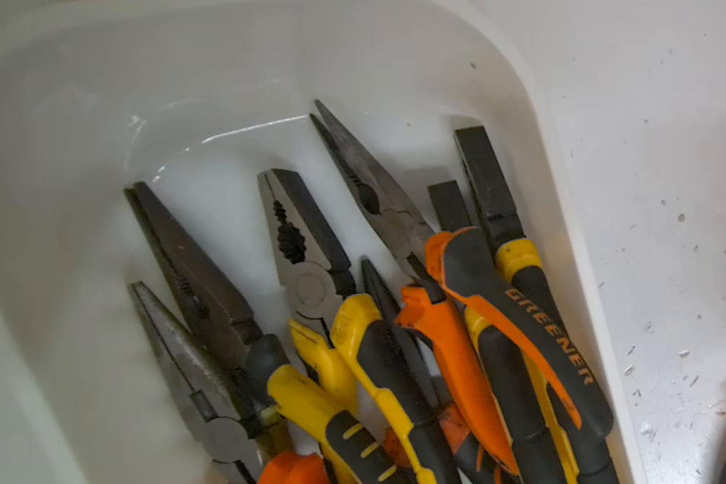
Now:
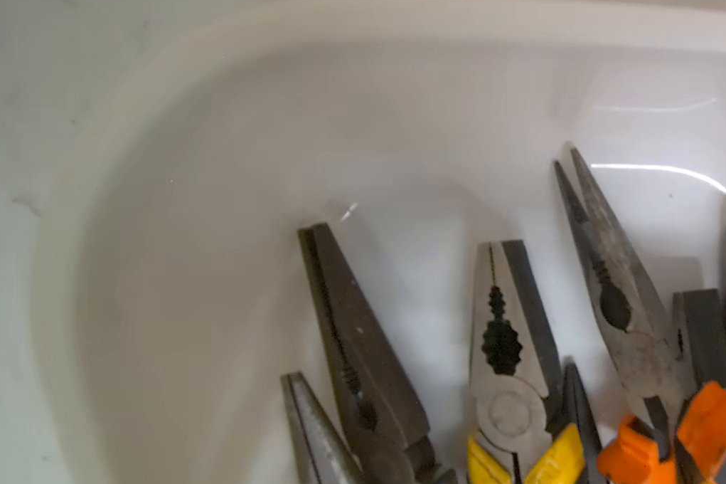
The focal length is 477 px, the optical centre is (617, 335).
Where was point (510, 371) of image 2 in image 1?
[302, 258]
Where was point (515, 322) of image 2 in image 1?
[295, 222]
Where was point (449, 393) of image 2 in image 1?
[274, 299]
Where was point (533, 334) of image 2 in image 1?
[311, 228]
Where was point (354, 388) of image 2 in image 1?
[189, 292]
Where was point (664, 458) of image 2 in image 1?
[437, 300]
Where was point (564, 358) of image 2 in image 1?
[357, 255]
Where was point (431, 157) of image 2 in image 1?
[218, 128]
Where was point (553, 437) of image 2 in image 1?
[344, 297]
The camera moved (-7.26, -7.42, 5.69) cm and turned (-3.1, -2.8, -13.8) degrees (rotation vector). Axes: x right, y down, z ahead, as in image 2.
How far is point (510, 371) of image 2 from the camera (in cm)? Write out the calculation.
In image 1: (302, 258)
Lens distortion: small
Corrected for the turn = (302, 258) rotated by (3.1, 2.8, 13.8) degrees = (360, 165)
Shift in y = 165 - 371 = -206 px
Pixels from centre = 165 - 335 = -170 px
Depth = (focal length × move down - pixels from centre × move ahead) / shift = (477 × (-7.42) - (-170) × 5.69) / (-206) = (-3539.34 - (-967.3)) / (-206) = -2572.04 / (-206) = 12.5 cm
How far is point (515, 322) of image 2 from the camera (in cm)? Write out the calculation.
In image 1: (295, 222)
Lens distortion: small, but non-square pixels can throw off triangulation
Depth by eye ≈ 12.7 cm
